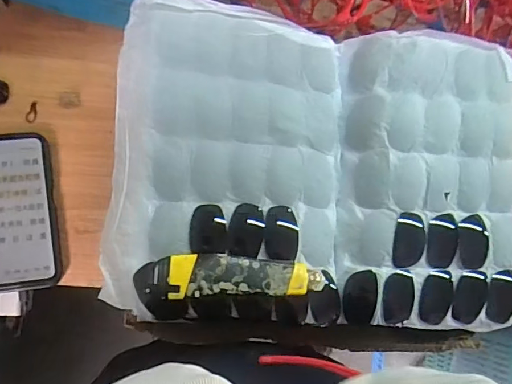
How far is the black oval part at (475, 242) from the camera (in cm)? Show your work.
Opposite edges: (472, 214), (474, 269)
Real size ≈ 5.7 cm
Size in the image = √((474 − 472)² + (269 − 214)²) = 55 px
Focal length ≈ 460 px
Depth = focal length × real size ÷ size in the image = 460 × 5.7 ÷ 55 = 47.7 cm
